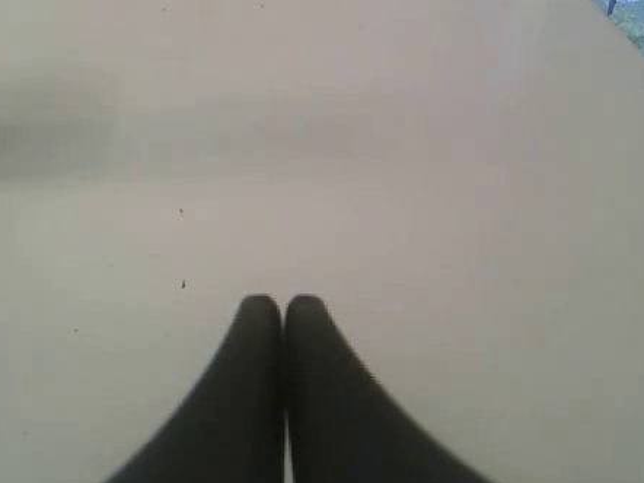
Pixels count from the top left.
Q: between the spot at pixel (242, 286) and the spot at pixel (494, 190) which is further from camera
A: spot at pixel (494, 190)
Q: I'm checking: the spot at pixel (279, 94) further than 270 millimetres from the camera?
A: yep
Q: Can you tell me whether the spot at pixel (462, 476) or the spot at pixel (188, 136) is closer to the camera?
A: spot at pixel (462, 476)
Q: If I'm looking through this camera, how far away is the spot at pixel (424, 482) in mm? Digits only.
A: 68
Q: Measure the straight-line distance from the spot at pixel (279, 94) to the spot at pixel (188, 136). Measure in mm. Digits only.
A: 81
